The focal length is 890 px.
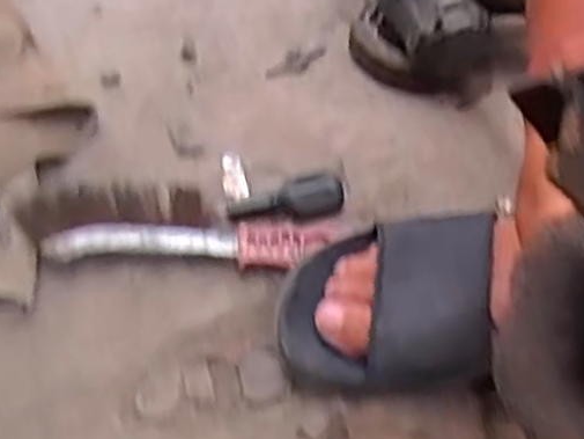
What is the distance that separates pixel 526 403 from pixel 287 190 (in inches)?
14.30

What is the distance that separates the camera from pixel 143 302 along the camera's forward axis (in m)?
0.57

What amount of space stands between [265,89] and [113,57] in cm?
12.2

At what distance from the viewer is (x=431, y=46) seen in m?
0.62

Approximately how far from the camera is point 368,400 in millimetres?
541

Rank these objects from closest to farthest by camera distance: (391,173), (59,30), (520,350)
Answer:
1. (520,350)
2. (391,173)
3. (59,30)

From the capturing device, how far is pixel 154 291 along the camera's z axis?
57.5cm

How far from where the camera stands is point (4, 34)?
2.198 ft

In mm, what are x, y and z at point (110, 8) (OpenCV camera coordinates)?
(-146, -170, 741)

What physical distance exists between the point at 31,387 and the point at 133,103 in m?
0.23

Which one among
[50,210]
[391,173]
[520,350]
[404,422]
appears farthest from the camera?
[391,173]

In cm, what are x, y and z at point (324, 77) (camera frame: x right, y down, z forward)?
(2.5, -10.9, 69.2)

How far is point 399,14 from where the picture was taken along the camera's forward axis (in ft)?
2.17

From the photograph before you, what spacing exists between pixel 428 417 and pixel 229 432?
0.395ft

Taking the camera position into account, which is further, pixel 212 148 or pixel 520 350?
pixel 212 148

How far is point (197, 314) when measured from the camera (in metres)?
0.57

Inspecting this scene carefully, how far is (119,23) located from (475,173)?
31.0 cm

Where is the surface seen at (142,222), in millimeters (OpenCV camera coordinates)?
(-97, 3, 586)

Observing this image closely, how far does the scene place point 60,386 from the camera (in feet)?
1.81

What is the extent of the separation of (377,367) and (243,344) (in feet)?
0.31

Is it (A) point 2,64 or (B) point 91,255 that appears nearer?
(B) point 91,255

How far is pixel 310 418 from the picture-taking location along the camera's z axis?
1.750 feet

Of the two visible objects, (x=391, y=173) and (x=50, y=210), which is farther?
(x=391, y=173)
